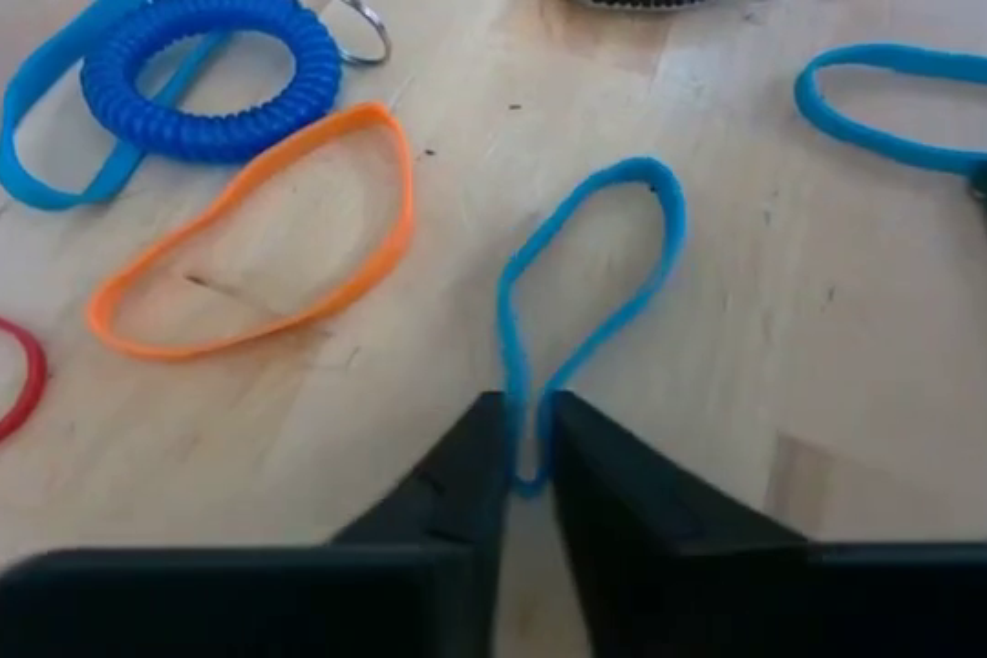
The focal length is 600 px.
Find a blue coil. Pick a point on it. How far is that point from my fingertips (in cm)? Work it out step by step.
Where the fingertips would meet: at (539, 427), depth ≈ 10.9 cm
Blue coil: at (227, 137), depth ≈ 12.0 cm
Ahead = object depth - fingertip depth = 12.0 - 10.9 = 1.1 cm
Right of the fingertips ≈ -6.2 cm
Down from the fingertips ≈ -5.6 cm
Straight-line distance = √(ahead² + right² + down²) = √(1.1² + (-6.2)² + (-5.6)²) = 8.4 cm
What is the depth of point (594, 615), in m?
0.082
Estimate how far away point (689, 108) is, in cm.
13.5
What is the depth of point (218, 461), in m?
0.098
